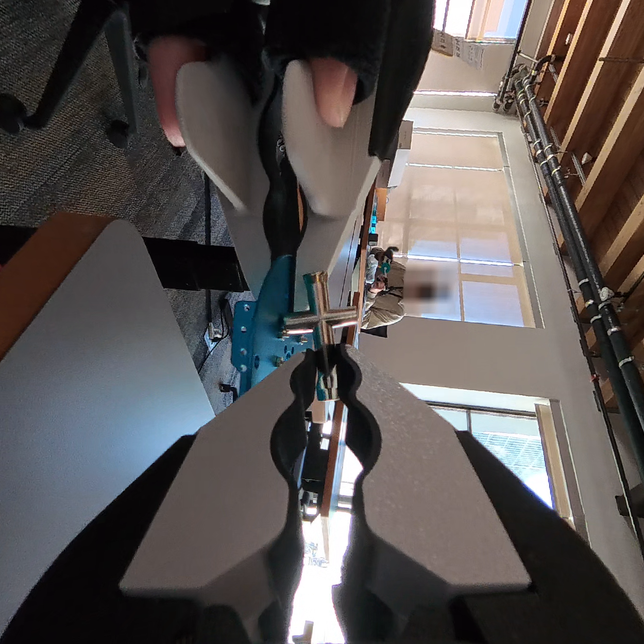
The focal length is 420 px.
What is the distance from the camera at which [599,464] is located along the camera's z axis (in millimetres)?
3572

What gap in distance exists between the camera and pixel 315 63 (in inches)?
4.90

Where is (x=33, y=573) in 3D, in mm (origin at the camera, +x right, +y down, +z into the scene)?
(-135, 119, 179)

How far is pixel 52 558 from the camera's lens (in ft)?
0.624

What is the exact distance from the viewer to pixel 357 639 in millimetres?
1488

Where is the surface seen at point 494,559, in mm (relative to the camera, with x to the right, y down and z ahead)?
(28, 39, 61)

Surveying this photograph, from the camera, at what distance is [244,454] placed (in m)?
0.086

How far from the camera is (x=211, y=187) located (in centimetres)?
210.6

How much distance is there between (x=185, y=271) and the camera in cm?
79.4

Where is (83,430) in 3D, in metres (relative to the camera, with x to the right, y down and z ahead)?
(-0.125, 0.060, 0.213)

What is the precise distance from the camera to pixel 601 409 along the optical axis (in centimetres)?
360.3

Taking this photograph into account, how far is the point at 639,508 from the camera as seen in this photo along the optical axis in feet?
10.198
